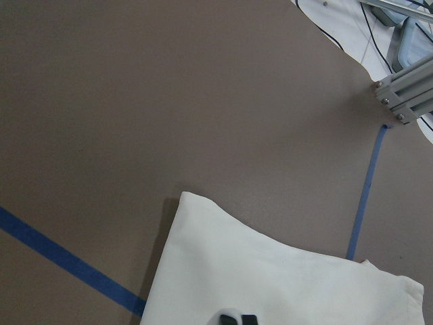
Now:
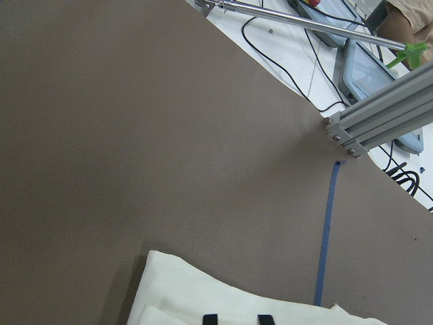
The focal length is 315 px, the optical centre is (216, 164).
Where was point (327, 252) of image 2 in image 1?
[365, 206]
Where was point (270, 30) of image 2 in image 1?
[325, 3]
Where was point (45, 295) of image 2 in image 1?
[108, 183]
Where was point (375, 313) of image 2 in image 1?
[411, 274]
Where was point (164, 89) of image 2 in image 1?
[220, 32]
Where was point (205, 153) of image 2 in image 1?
[253, 94]
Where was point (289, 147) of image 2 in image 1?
[335, 103]
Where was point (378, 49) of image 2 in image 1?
out of view
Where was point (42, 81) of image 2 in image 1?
[115, 10]
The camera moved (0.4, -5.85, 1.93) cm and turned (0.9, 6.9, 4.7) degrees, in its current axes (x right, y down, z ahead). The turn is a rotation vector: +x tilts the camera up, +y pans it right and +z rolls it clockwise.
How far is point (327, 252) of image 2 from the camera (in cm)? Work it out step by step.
In image 1: (365, 206)
Lens distortion: small
With the camera's turn undone = (365, 206) rotated by (-0.9, -6.9, -4.7) degrees = (324, 199)
Parallax in y = 199 - 252 = -53 px
Pixels from centre = 199 - 164 = 35 px
Depth = (focal length * move down - pixels from centre * move ahead) / parallax = (315 * (-5.85) - 35 * 1.93) / (-53) = (-1842.75 - 67.55) / (-53) = -1910.3 / (-53) = 36.0 cm
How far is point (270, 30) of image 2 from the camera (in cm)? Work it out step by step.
In image 1: (325, 3)
Lens distortion: small
With the camera's turn undone = (325, 3) rotated by (-0.9, -6.9, -4.7) degrees = (271, 7)
Parallax in y = 7 - 30 = -23 px
Pixels from centre = 7 - 164 = -157 px
Depth = (focal length * move down - pixels from centre * move ahead) / parallax = (315 * (-5.85) - (-157) * 1.93) / (-23) = (-1842.75 - (-303.01)) / (-23) = -1539.74 / (-23) = 66.9 cm
